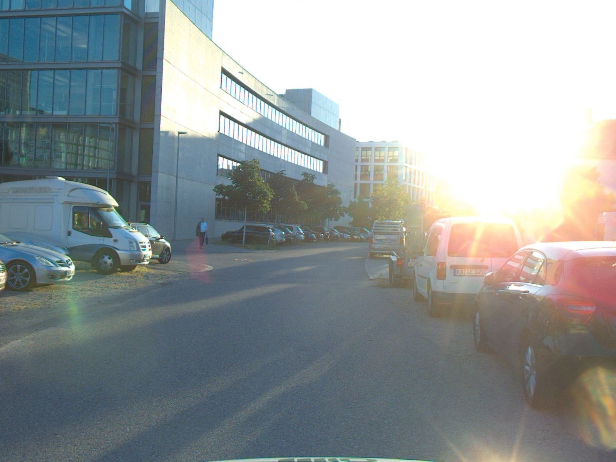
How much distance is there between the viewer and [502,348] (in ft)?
24.2

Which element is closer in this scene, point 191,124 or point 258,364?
point 258,364

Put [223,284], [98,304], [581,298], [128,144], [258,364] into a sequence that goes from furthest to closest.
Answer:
[128,144] → [223,284] → [98,304] → [258,364] → [581,298]

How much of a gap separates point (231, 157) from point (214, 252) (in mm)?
21152

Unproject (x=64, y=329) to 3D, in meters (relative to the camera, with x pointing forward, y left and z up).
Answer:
(9.31, 3.67, -1.42)

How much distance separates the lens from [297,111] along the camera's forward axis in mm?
74719

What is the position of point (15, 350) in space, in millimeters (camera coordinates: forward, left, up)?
(7653, 3633, -1410)

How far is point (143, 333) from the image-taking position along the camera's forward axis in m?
9.13

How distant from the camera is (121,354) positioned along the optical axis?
25.1 feet

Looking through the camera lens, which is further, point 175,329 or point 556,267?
point 175,329

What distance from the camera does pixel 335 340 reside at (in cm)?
892

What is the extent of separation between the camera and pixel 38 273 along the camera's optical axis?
43.8 ft

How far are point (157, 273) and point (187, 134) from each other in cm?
2597

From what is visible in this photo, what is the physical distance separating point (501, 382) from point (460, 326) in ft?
13.1

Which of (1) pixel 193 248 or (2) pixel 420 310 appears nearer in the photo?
(2) pixel 420 310

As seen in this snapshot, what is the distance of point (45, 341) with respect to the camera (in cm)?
831

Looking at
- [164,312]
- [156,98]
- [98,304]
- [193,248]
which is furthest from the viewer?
[156,98]

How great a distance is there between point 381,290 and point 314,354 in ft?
30.4

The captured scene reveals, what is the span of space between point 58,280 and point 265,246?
2746 centimetres

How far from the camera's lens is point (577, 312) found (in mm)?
5204

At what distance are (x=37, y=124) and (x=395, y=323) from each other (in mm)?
37934

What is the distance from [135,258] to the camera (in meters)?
18.4

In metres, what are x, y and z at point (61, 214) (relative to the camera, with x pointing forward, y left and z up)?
(18.22, 7.27, 0.47)
